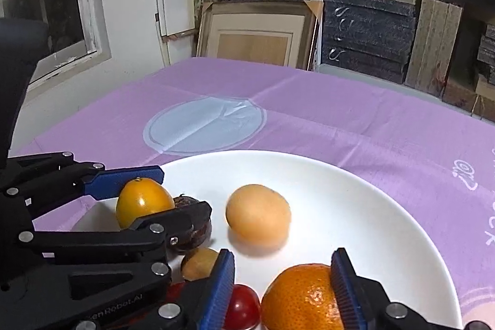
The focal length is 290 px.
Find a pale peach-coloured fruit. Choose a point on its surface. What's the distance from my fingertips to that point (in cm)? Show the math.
Where the fingertips would meet: at (283, 265), depth ≈ 12.9 cm
Pale peach-coloured fruit: at (258, 218), depth ≈ 17.7 cm
Ahead = object depth - fingertip depth = 17.7 - 12.9 = 4.8 cm
Right of the fingertips ≈ -1.5 cm
Down from the fingertips ≈ -1.7 cm
Distance = √(ahead² + right² + down²) = √(4.8² + (-1.5)² + (-1.7)²) = 5.3 cm
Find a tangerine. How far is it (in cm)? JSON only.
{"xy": [304, 306], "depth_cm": 11.8}
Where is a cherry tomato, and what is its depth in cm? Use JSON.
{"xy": [241, 308], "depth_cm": 13.9}
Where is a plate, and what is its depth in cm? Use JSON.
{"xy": [355, 197], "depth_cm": 20.1}
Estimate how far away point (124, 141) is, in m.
0.328
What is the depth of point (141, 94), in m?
0.450
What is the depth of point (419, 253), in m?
0.160
